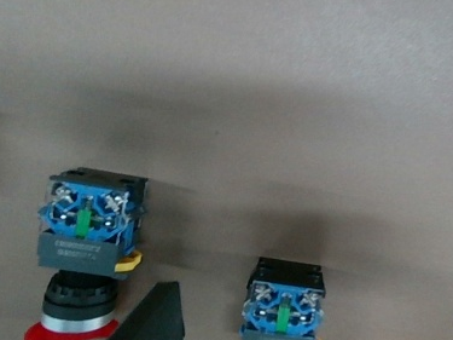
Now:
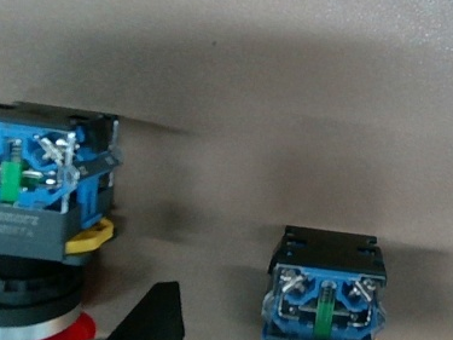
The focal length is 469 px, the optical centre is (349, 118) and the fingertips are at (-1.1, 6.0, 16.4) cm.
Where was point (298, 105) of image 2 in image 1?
[272, 174]
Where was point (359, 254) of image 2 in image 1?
[308, 276]
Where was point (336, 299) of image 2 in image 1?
[291, 305]
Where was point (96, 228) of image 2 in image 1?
[131, 255]
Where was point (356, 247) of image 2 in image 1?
[306, 272]
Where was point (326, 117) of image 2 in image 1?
[290, 183]
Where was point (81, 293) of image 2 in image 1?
[116, 301]
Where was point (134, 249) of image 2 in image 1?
[153, 271]
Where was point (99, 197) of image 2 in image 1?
[133, 234]
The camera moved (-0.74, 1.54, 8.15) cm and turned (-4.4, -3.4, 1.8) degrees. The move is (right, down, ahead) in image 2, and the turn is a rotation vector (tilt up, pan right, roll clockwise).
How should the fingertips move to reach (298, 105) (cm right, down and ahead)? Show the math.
Same point in image 1: (272, 174)
Lens distortion: small
With the camera's turn undone = (272, 174) rotated by (4.4, 3.4, -1.8) degrees = (302, 139)
Shift in y = 139 − 105 = 34 px
Pixels from centre = 139 − 118 = 21 px
Depth = (focal length × move down − pixels from centre × move ahead) / shift = (469 × 1.54 − 21 × 8.15) / 34 = (722.26 − 171.15) / 34 = 551.11 / 34 = 16.2 cm
Right of the camera = (x − centre x) × depth / focal length = (298 − 349) × 16.2 / 469 = -1.8 cm
Down from the camera = (y − centre y) × depth / focal length = (105 − 118) × 16.2 / 469 = -0.4 cm
Offset = (right, down, depth) − fingertips = (-1.8, -0.4, 16.2) − (-1.1, 6.0, 16.4) = (-0.7, -6.4, -0.2) cm
Would the fingertips close on that exact spot? no
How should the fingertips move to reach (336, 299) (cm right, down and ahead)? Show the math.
Same point in image 1: (291, 305)
Lens distortion: small
With the camera's turn undone = (291, 305) rotated by (4.4, 3.4, -1.8) degrees = (325, 265)
Shift in y = 265 − 299 = -34 px
Pixels from centre = 265 − 118 = 147 px
Depth = (focal length × move down − pixels from centre × move ahead) / shift = (469 × 1.54 − 147 × 8.15) / (-34) = (722.26 − 1198.05) / (-34) = -475.79 / (-34) = 14.0 cm
Right of the camera = (x − centre x) × depth / focal length = (336 − 349) × 14.0 / 469 = -0.4 cm
Down from the camera = (y − centre y) × depth / focal length = (299 − 118) × 14.0 / 469 = 5.4 cm
Offset = (right, down, depth) − fingertips = (-0.4, 5.4, 14.0) − (-1.1, 6.0, 16.4) = (0.7, -0.6, -2.4) cm
Would the fingertips close on that exact spot? yes
